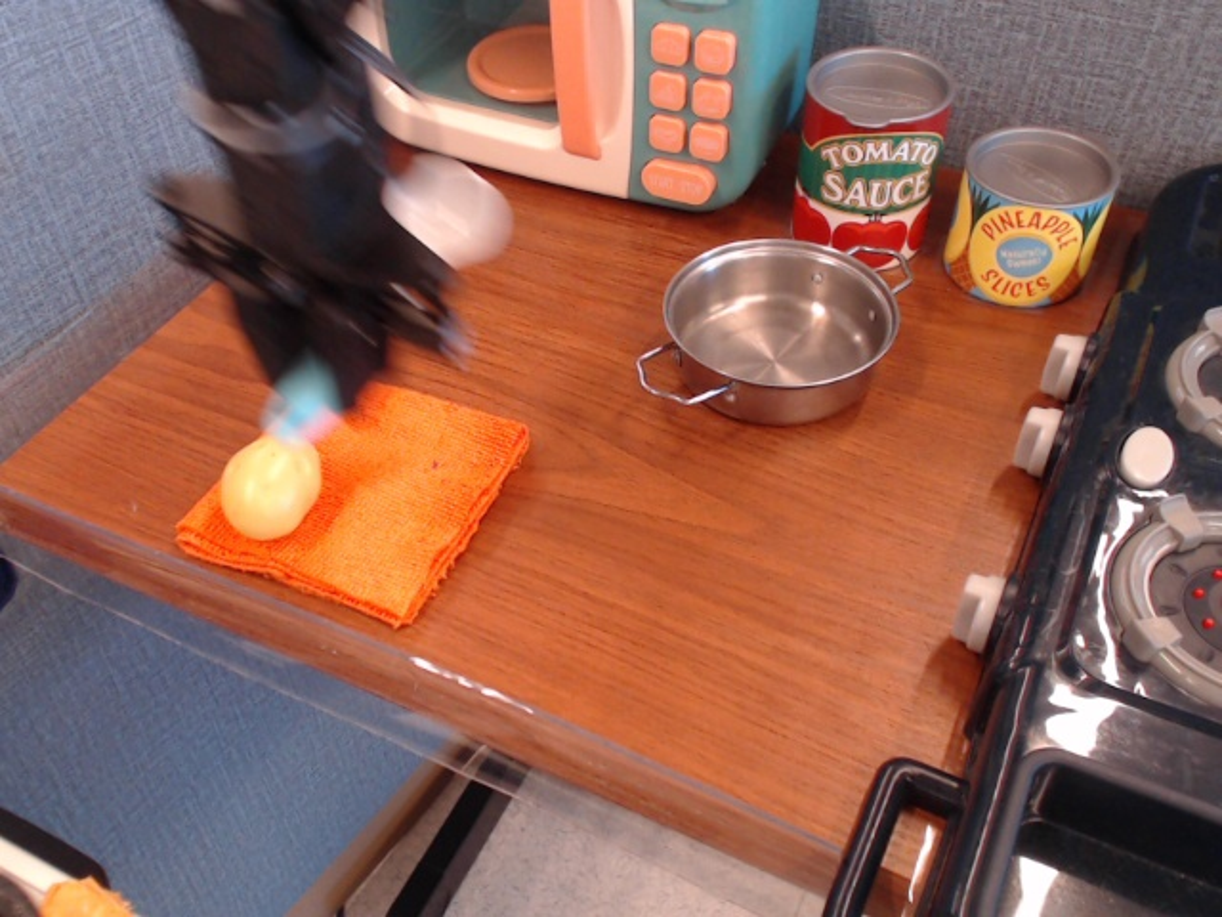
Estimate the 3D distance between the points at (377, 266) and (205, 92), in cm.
6.5
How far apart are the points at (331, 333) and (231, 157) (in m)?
0.060
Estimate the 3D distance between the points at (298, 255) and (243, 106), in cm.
4.9
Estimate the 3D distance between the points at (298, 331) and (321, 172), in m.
0.083
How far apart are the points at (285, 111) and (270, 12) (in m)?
0.028
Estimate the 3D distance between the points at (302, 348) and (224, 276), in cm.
4.6
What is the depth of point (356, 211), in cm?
34.7
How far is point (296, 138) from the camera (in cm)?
30.3
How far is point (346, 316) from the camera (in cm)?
34.8
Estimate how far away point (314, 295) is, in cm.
36.2
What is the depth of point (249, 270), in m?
0.358
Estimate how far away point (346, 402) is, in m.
0.384
